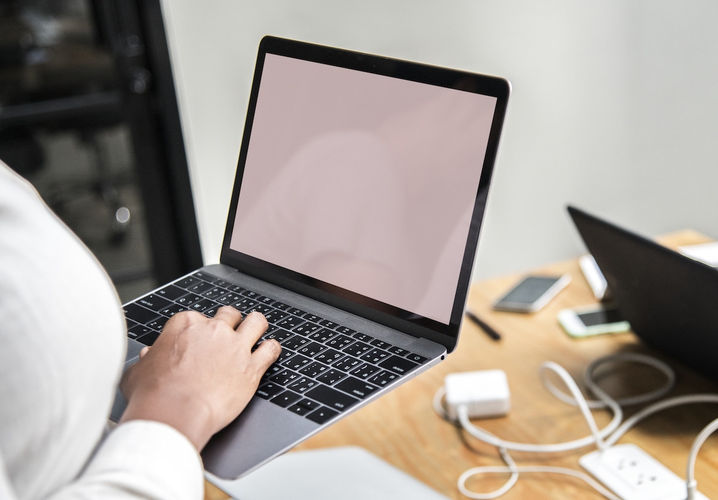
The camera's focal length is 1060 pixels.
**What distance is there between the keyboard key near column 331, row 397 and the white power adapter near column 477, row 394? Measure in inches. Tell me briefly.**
Looks like 10.7 inches.

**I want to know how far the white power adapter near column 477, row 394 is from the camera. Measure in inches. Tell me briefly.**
41.9 inches, roughly.

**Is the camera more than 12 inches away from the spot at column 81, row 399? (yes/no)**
yes

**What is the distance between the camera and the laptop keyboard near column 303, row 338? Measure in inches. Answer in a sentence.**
I'd say 35.8 inches.

